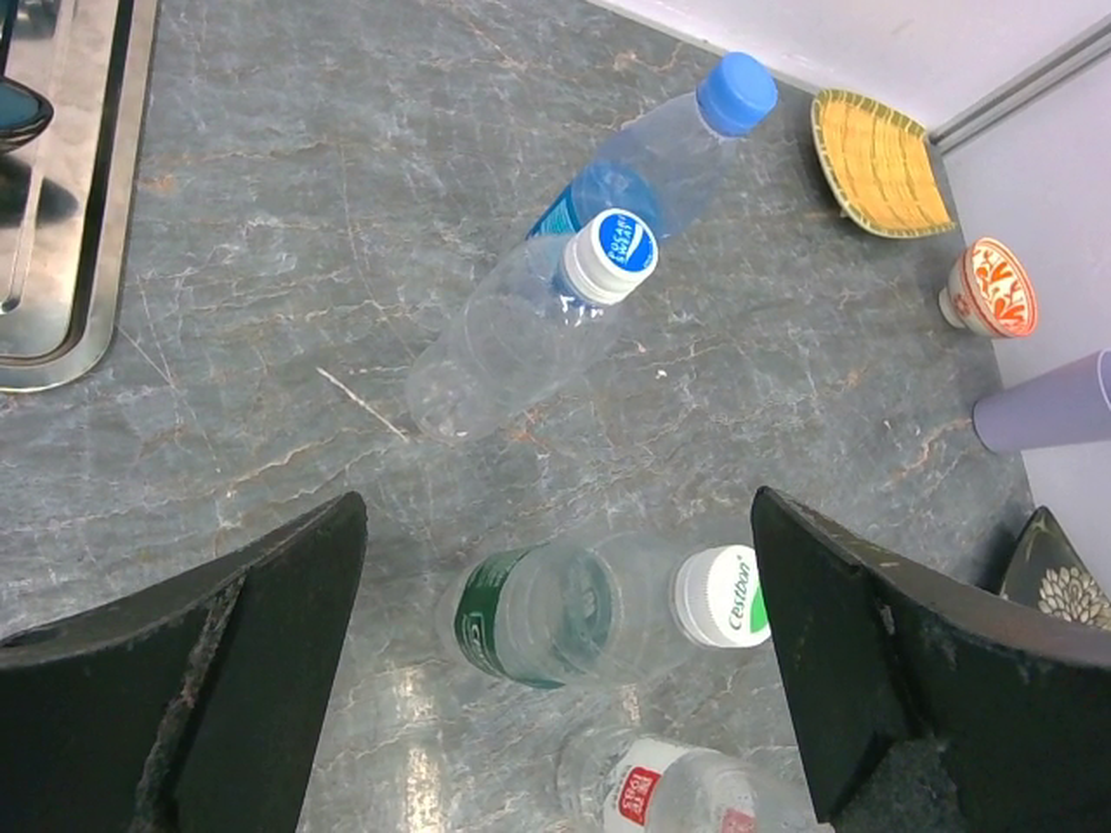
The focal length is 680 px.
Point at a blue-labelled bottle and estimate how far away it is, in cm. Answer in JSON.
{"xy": [662, 169], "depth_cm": 33.8}
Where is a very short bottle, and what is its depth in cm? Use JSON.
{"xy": [539, 321], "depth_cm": 28.5}
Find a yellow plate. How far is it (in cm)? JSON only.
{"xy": [874, 155], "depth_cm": 74.8}
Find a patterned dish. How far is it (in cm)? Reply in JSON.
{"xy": [990, 299], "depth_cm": 76.4}
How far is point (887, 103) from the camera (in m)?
0.83
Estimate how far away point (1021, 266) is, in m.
0.81
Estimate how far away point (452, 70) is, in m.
0.51
